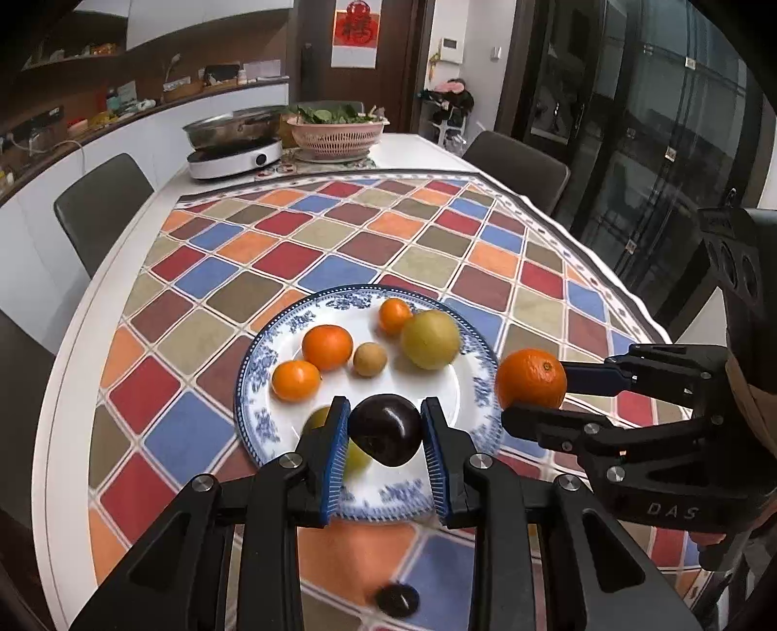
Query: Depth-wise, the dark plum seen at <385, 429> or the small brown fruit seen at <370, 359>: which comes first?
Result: dark plum
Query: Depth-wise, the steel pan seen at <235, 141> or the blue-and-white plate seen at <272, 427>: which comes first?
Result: blue-and-white plate
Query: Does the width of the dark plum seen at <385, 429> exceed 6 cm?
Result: No
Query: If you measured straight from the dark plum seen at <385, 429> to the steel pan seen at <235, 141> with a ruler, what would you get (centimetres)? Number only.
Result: 68
